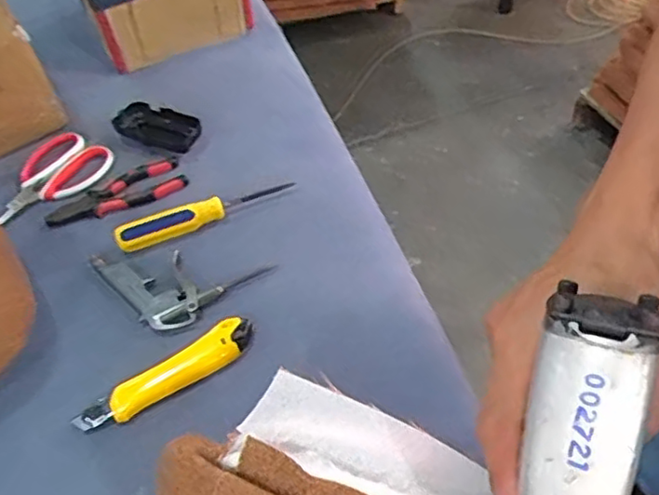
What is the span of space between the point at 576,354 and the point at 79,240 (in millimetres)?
581

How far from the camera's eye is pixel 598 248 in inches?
11.51

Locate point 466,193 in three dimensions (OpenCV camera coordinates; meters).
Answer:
(0.375, -0.146, 1.739)

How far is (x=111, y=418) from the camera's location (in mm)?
545

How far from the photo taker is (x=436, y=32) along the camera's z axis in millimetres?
2191

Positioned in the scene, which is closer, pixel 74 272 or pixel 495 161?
pixel 74 272

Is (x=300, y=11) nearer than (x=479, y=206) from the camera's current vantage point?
No

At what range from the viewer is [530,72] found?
204.2 cm

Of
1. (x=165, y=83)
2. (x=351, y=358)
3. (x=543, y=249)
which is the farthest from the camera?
(x=543, y=249)

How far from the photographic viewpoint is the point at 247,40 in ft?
3.006

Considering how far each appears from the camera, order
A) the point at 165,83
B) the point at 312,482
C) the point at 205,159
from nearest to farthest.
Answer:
the point at 312,482 < the point at 205,159 < the point at 165,83

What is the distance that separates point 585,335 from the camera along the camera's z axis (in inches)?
9.11

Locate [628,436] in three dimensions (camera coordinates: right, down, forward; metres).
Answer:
(0.109, 0.069, 0.232)

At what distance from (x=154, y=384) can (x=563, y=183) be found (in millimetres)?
1503

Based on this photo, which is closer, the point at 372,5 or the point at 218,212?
the point at 218,212

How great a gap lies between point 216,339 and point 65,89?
48.1 cm

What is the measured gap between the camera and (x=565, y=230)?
5.573 ft

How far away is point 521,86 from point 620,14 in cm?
42.9

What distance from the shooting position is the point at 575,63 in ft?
6.572

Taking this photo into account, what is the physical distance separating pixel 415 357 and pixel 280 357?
0.126 metres

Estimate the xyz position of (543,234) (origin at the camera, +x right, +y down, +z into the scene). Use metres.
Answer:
(0.571, -0.034, 1.701)

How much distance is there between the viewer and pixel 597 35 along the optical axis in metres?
2.046

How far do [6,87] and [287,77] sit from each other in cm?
34.0
